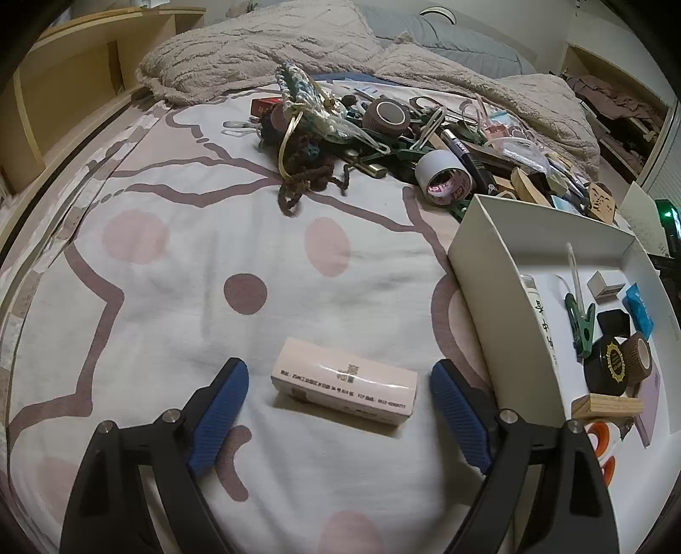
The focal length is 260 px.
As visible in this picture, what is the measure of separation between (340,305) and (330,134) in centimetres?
14.2

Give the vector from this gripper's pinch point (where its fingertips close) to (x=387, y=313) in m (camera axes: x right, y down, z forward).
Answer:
(0.026, -0.024, 0.002)

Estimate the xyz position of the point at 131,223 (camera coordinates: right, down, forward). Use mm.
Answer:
(-142, -47, 135)

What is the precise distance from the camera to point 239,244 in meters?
0.142

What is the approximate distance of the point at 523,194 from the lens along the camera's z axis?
20.7cm

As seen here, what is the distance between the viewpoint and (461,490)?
7.9cm

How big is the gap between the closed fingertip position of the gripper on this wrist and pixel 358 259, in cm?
5.9

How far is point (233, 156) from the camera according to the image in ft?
0.646

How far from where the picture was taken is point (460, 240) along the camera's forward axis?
145 millimetres

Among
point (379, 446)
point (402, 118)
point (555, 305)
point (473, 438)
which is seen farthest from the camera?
point (402, 118)

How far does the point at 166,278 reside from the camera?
0.121 metres

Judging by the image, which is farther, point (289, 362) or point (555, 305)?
point (555, 305)

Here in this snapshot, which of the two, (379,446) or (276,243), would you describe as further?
(276,243)

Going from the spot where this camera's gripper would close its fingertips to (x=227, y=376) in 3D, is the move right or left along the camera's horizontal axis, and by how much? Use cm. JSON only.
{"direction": "left", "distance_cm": 4.1}

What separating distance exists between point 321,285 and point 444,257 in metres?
0.085

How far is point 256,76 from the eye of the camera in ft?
1.136

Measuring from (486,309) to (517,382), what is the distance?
4.3cm

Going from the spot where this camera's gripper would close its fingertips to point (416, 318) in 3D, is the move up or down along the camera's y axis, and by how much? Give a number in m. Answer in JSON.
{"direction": "up", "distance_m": 0.021}

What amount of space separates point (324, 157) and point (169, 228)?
0.419 ft

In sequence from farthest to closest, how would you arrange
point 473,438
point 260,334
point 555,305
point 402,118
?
1. point 402,118
2. point 555,305
3. point 260,334
4. point 473,438

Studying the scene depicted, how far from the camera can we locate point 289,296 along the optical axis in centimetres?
13.0

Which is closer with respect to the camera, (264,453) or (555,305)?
(264,453)

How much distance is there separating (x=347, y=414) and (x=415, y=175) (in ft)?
0.646

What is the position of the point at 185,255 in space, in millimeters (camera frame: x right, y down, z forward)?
(-87, -21, 131)

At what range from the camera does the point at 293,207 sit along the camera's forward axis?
0.168m

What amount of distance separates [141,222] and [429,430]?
208 mm

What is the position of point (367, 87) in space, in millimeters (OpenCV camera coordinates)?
(42, -291, 288)
